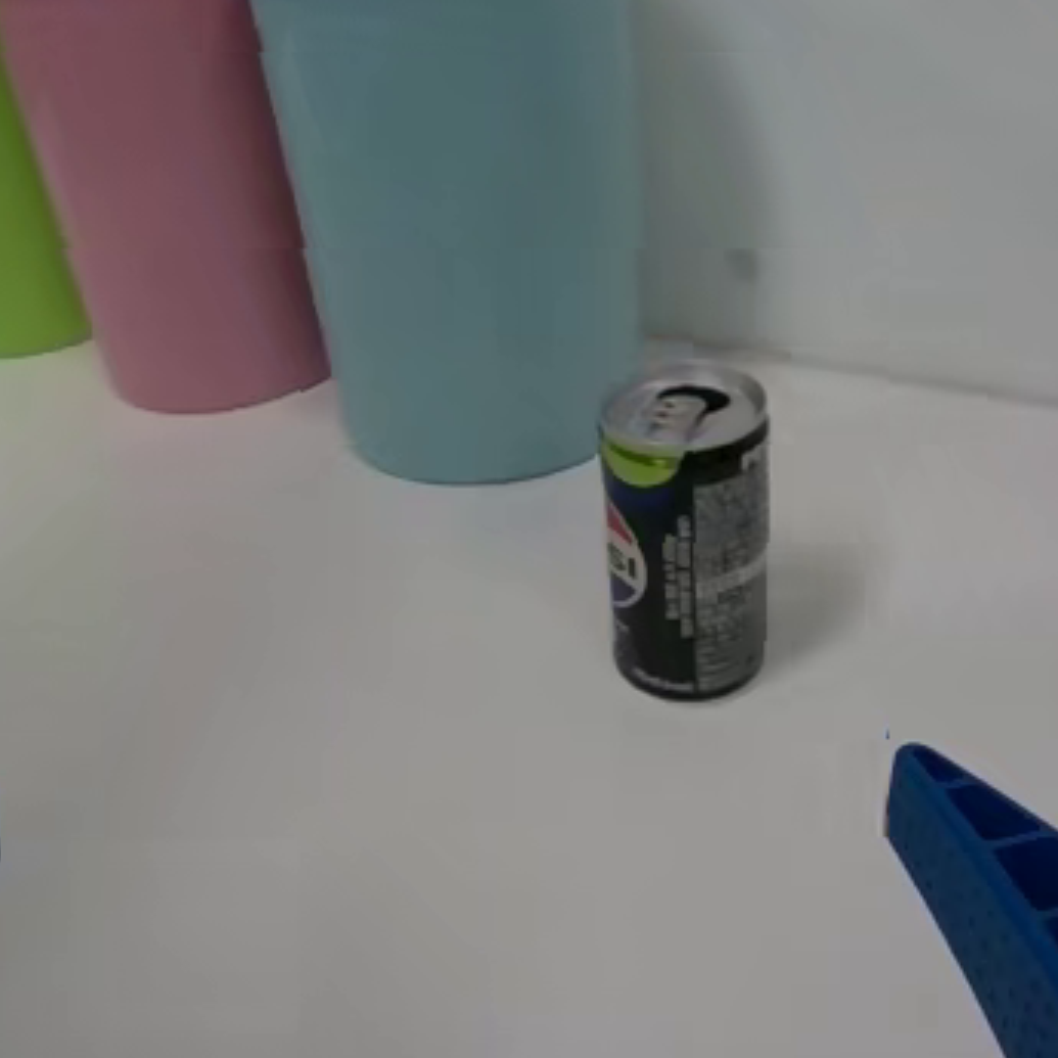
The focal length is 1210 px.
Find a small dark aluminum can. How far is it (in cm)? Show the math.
Pixel: (688, 529)
Opposite edges: (683, 360), (683, 700)
Apparent size = 700 - 360 = 340 px
Real size ~ 11.2 cm
Depth = focal length * real size / apparent size = 1210 * 11.2 / 340 = 39.9 cm
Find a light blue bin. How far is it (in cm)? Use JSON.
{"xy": [458, 182], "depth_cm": 46.1}
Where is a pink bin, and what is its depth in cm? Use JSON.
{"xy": [176, 154], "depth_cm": 55.1}
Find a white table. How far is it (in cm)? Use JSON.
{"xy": [326, 995], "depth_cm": 32.5}
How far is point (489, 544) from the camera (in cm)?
49.5
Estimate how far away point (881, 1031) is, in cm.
29.6
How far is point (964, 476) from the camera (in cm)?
49.5
